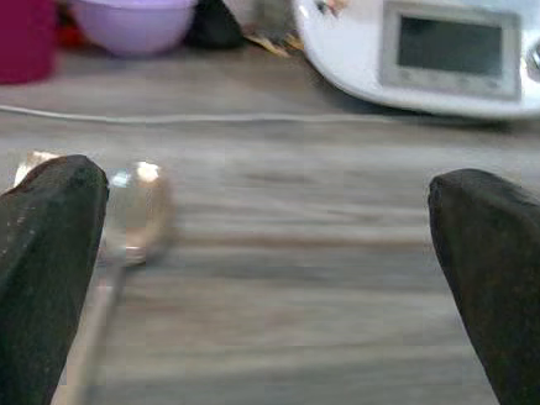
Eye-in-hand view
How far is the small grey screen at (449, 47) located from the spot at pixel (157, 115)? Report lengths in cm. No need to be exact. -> 27
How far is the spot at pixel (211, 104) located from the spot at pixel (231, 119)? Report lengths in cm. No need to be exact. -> 4
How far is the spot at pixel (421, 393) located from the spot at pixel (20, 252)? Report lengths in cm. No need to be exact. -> 18
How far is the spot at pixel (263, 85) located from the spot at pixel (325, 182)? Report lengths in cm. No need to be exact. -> 20
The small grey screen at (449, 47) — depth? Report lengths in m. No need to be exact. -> 0.45
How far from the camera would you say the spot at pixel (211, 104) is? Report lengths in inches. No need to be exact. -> 17
